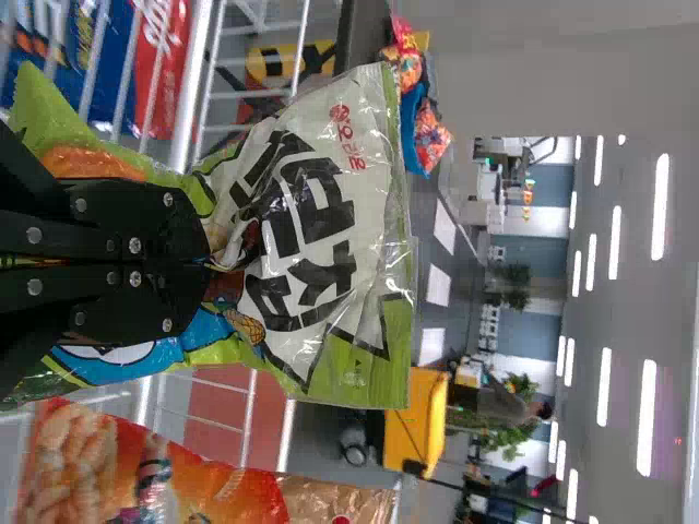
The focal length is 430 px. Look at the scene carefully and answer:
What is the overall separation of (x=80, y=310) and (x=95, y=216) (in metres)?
0.026

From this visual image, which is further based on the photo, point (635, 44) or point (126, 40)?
point (635, 44)

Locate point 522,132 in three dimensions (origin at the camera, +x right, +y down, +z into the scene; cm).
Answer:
(81.0, -61.4, 206.5)

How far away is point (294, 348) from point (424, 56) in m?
1.558

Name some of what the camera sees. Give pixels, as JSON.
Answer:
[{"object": "bag", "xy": [318, 217]}]

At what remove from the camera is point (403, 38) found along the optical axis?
1302 millimetres

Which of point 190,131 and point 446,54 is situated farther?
point 446,54

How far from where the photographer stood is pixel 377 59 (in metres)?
1.241

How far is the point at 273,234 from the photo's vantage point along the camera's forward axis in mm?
160

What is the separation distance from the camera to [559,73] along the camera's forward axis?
1.594 meters

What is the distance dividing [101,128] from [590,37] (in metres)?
1.577

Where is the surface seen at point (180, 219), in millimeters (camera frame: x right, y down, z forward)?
(-61, -14, 150)

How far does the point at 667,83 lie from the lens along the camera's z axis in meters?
1.546

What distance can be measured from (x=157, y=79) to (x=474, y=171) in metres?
6.372

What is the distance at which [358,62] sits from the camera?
1.121 metres

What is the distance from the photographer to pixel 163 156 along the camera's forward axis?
340 mm

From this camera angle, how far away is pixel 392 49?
1.226 metres

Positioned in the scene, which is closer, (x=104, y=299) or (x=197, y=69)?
(x=104, y=299)
